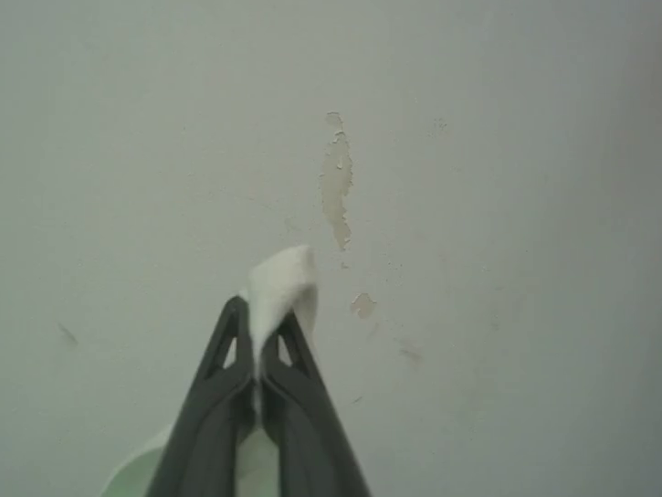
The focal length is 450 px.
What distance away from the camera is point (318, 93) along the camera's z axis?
0.29m

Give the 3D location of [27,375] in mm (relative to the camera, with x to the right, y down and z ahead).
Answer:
(-167, 71, 231)

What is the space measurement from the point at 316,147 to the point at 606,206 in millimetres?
263

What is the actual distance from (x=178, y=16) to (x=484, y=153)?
23.6 centimetres

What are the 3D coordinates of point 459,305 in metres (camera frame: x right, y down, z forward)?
(0.088, 0.040, 0.328)

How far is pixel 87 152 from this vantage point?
0.24 meters

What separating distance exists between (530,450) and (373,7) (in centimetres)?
32.8

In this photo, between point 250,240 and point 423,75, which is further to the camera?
point 423,75

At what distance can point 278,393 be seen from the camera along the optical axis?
0.238ft

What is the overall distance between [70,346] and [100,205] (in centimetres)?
8.2

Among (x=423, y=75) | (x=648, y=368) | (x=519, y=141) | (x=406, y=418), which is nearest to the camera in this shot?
(x=406, y=418)

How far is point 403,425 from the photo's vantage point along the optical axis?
288mm

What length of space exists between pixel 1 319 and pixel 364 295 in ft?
0.71

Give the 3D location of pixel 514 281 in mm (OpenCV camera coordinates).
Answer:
(136, 25, 359)

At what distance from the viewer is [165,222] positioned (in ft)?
0.83

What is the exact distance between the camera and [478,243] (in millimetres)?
348

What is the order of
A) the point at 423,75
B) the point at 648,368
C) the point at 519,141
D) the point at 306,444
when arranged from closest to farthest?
1. the point at 306,444
2. the point at 423,75
3. the point at 519,141
4. the point at 648,368

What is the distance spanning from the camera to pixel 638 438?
0.42 metres

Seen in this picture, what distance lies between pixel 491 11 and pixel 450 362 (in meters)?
0.26

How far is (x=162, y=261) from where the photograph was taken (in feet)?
0.83

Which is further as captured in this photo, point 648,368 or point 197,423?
point 648,368

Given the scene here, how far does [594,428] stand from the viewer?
388mm

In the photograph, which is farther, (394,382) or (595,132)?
(595,132)
